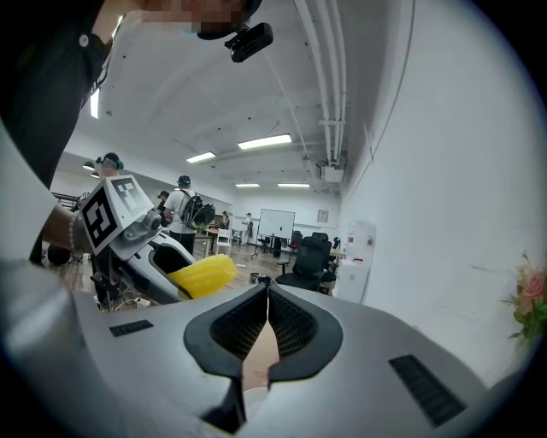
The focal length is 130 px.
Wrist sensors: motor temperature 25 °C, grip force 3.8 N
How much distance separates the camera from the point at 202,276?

0.5 feet

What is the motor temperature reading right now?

The motor temperature reads 25 °C.

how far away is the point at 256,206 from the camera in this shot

18.1 feet

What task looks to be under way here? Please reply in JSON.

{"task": "seems to be handling a yellow object with a hand-held gripper", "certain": false}

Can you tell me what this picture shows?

It's a wide-angle view past a gripper's dark jaws into a bright white workspace, where several people are standing and another gripper-like device with a black-and-white marker is next to something yellow.

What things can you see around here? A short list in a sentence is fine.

I can see gripper jaws, a yellow object, a marker cube, black office chairs, a whiteboard, ceiling lights, pink flowers and several people.

